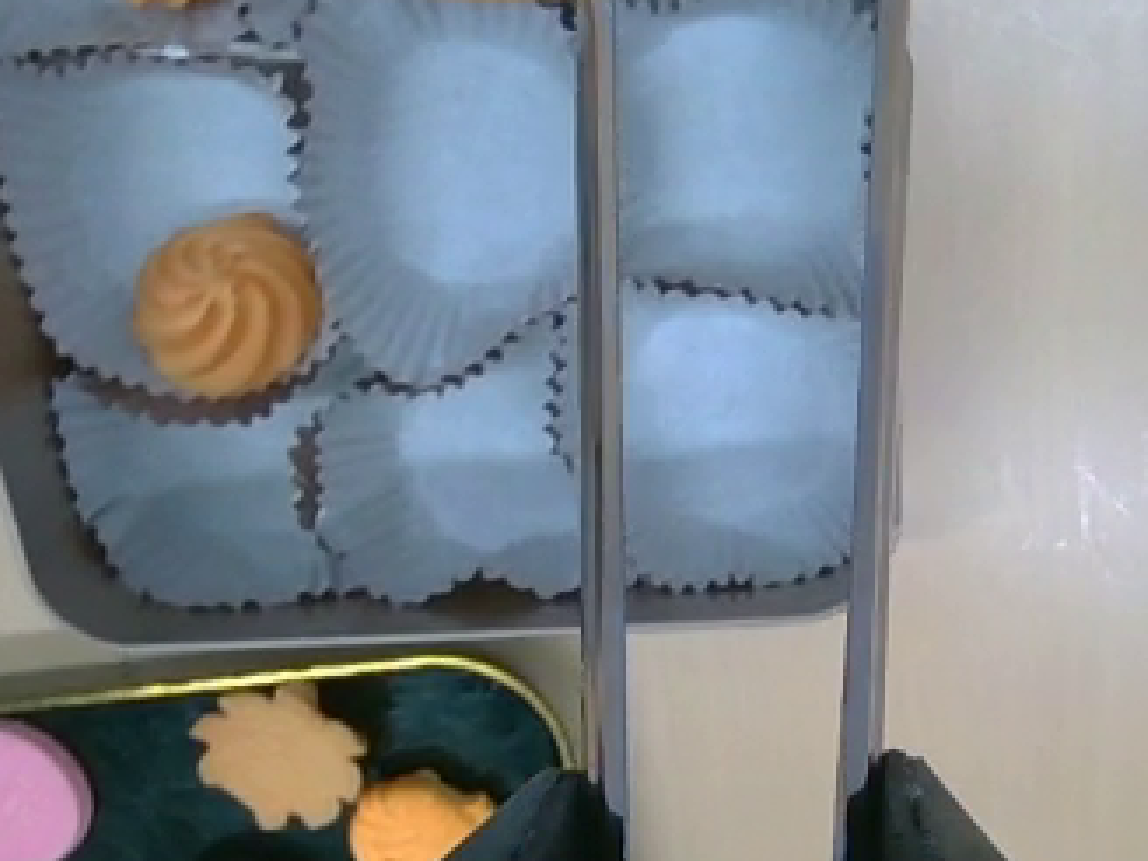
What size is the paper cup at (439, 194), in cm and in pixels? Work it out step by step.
Physical size ≈ 7.7 cm
Edge pixels: (439, 1), (439, 379)
Size in the image = 379 − 1 = 378 px
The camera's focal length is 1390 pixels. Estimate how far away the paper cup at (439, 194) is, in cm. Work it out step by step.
Depth = focal length × physical size / size in the image = 1390 × 7.7 / 378 = 28.3 cm
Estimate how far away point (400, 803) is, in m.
0.354
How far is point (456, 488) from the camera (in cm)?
31.6
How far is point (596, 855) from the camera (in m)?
0.123
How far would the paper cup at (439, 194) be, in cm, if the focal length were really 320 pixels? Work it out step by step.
Depth = focal length × physical size / size in the image = 320 × 7.7 / 378 = 6.5 cm
